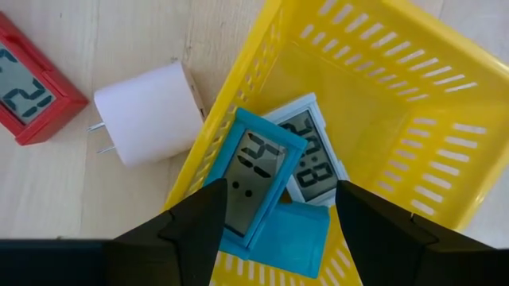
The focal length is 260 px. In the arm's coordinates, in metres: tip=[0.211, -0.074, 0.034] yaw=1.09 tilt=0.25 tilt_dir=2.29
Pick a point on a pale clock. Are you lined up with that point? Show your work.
Pale clock: at (310, 163)
Where the gripper would land: (277, 185)
Offset right in the image ≈ 0.020 m
Offset up in the image ≈ 0.006 m
Image right, in the arm's axes = (cos(yaw), sin(yaw)) = (cos(1.09), sin(1.09)) = (0.462, 0.887)
Image up, in the arm's axes = (-sin(yaw), cos(yaw)) = (-0.887, 0.462)
Move = offset right × image right + offset up × image up = 0.020 × (0.462, 0.887) + 0.006 × (-0.887, 0.462) = (0.004, 0.021) m
Goal = tip + move = (0.211, -0.074) + (0.004, 0.021) = (0.215, -0.053) m
Distance to move = √(0.004² + 0.021²) = 0.021 m
Lined up (within 0.02 m)? 0.021 ≥ 0.02, so no
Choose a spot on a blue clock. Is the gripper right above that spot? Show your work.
Blue clock: at (254, 179)
Where the gripper would land: (277, 185)
Offset right in the image ≈ -0.010 m
Offset up in the image ≈ 0.003 m
Image right, in the arm's axes = (cos(yaw), sin(yaw)) = (cos(1.09), sin(1.09)) = (0.462, 0.887)
Image up, in the arm's axes = (-sin(yaw), cos(yaw)) = (-0.887, 0.462)
Move = offset right × image right + offset up × image up = -0.010 × (0.462, 0.887) + 0.003 × (-0.887, 0.462) = (-0.007, -0.007) m
Goal = tip + move = (0.211, -0.074) + (-0.007, -0.007) = (0.204, -0.081) m
Distance to move = √((-0.007)² + (-0.007)²) = 0.010 m
Lined up (within 0.02 m)? 0.010 < 0.02, so yes
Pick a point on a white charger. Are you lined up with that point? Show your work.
White charger: at (147, 111)
Where the gripper would land: (277, 185)
Offset right in the image ≈ -0.059 m
Offset up in the image ≈ 0.033 m
Image right, in the arm's axes = (cos(yaw), sin(yaw)) = (cos(1.09), sin(1.09)) = (0.462, 0.887)
Image up, in the arm's axes = (-sin(yaw), cos(yaw)) = (-0.887, 0.462)
Move = offset right × image right + offset up × image up = -0.059 × (0.462, 0.887) + 0.033 × (-0.887, 0.462) = (-0.057, -0.037) m
Goal = tip + move = (0.211, -0.074) + (-0.057, -0.037) = (0.154, -0.111) m
Distance to move = √((-0.057)² + (-0.037)²) = 0.068 m
Lined up (within 0.02 m)? 0.068 ≥ 0.02, so no
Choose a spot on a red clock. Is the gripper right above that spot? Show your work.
Red clock: at (28, 87)
Where the gripper would land: (277, 185)
Offset right in the image ≈ -0.121 m
Offset up in the image ≈ 0.045 m
Image right, in the arm's axes = (cos(yaw), sin(yaw)) = (cos(1.09), sin(1.09)) = (0.462, 0.887)
Image up, in the arm's axes = (-sin(yaw), cos(yaw)) = (-0.887, 0.462)
Move = offset right × image right + offset up × image up = -0.121 × (0.462, 0.887) + 0.045 × (-0.887, 0.462) = (-0.096, -0.087) m
Goal = tip + move = (0.211, -0.074) + (-0.096, -0.087) = (0.115, -0.161) m
Distance to move = √((-0.096)² + (-0.087)²) = 0.130 m
Lined up (within 0.02 m)? 0.130 ≥ 0.02, so no
